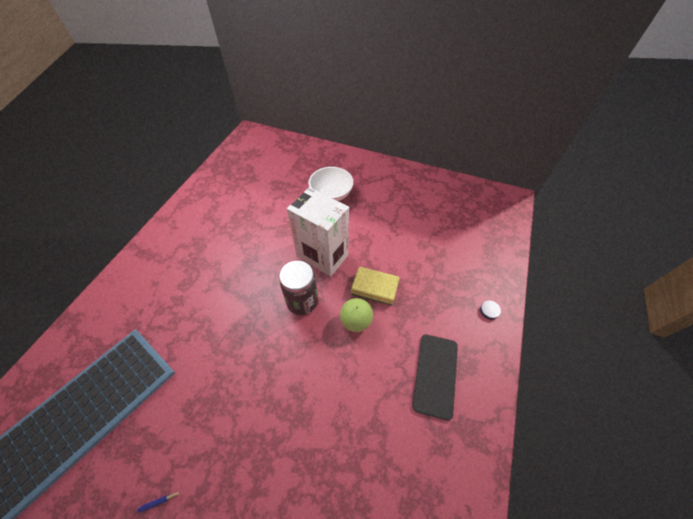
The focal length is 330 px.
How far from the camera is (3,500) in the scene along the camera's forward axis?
504 millimetres

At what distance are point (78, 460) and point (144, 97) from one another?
252.8 cm

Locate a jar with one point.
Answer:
(299, 287)

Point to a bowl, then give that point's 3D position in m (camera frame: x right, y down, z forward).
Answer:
(332, 182), at (-0.039, -0.209, 0.908)

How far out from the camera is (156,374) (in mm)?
609

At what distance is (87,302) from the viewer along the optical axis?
0.709 meters

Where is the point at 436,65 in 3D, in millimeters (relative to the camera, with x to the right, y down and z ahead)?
(201, -436, 746)

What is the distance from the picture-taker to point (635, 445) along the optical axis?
114.9 centimetres

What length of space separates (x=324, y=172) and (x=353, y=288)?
36.2 centimetres

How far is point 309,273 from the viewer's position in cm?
62.0

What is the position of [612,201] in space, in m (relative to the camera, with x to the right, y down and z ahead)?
(1.439, -0.311, 1.800)

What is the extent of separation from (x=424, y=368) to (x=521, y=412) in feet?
2.745

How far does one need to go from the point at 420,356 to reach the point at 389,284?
0.522ft

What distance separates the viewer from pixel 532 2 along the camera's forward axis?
60.6cm

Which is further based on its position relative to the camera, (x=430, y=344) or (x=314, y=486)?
(x=430, y=344)

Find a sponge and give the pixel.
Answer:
(375, 285)

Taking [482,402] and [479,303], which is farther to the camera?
[479,303]

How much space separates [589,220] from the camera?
1.726 meters

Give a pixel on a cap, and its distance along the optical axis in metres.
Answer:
(490,310), 0.691 metres

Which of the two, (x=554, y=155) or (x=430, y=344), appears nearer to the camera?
(x=430, y=344)

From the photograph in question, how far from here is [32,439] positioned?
54.9cm
